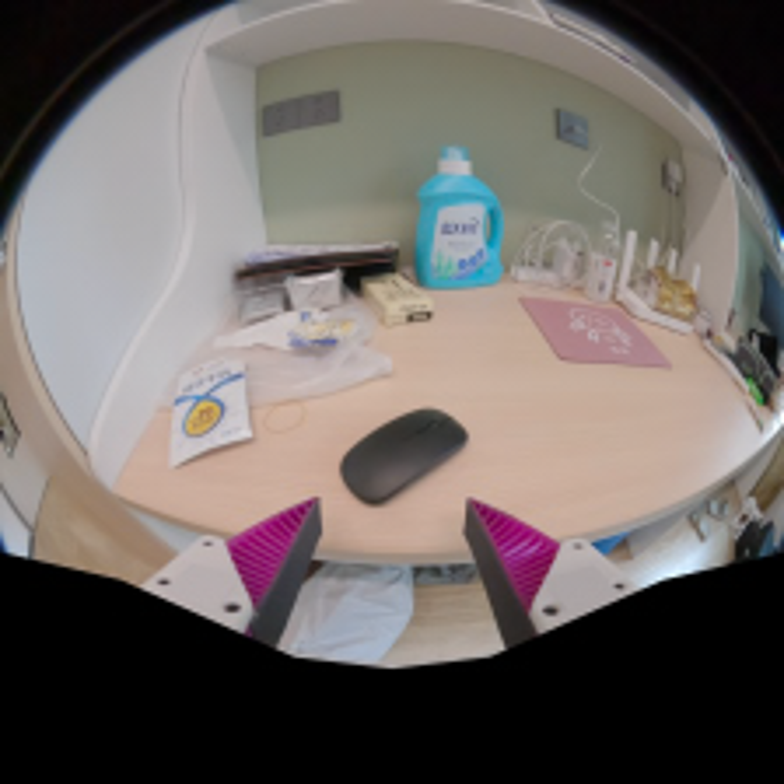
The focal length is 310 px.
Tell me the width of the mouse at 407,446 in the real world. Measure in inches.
2.0

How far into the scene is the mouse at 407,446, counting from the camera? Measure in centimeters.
24.0

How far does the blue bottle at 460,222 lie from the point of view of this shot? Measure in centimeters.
46.2

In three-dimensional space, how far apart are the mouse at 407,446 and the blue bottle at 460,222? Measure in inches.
16.4

